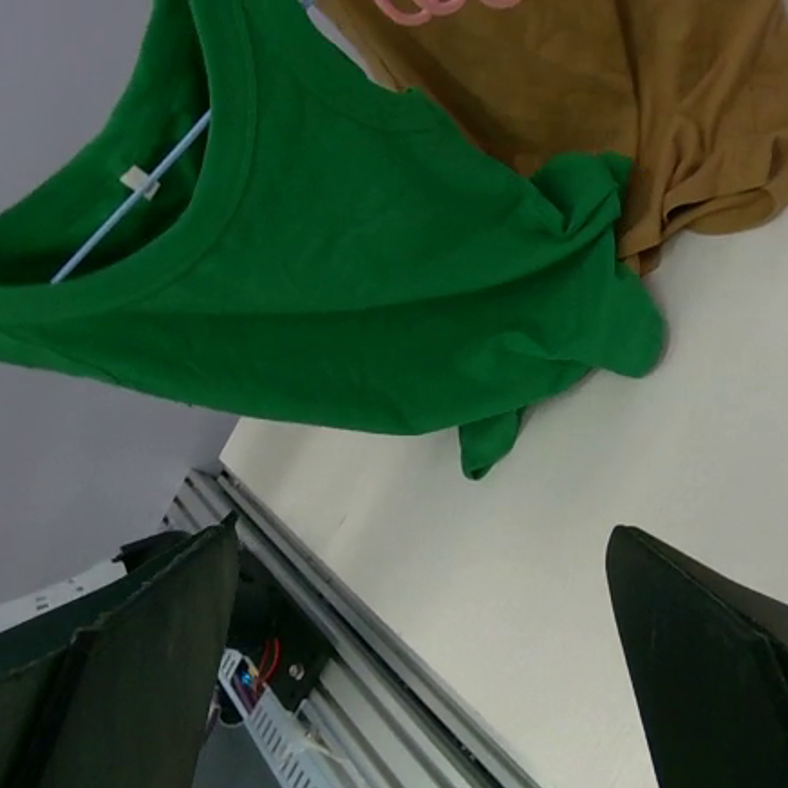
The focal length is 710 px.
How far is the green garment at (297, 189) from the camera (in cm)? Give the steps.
Actual size: about 21.4 cm
Edges: (243, 415), (332, 48)
Apparent size = sqrt((332 - 243)^2 + (415 - 48)^2) = 378 px
Distance = focal length * actual size / apparent size = 710 * 21.4 / 378 = 40.2 cm
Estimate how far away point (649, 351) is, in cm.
49.1
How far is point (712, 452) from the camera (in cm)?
44.4
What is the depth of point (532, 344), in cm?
50.6
